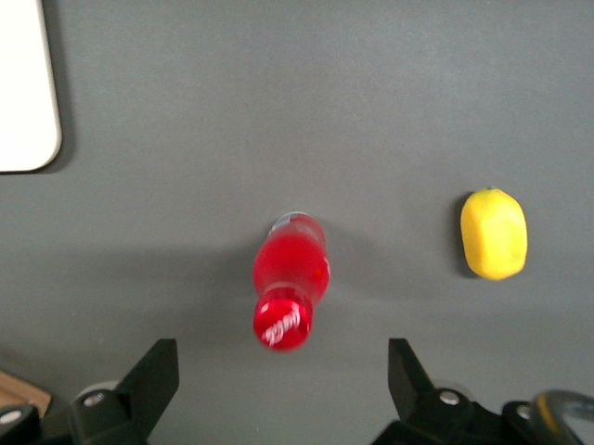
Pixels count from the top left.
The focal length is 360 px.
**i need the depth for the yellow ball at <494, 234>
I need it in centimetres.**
29.7 centimetres.

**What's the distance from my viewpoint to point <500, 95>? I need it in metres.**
0.321 metres.

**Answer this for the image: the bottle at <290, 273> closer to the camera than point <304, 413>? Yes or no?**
Yes.

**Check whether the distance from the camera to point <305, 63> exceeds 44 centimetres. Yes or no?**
No.

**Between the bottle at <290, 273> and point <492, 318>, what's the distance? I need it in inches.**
10.5 inches.

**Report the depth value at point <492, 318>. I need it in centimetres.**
35.8 centimetres.

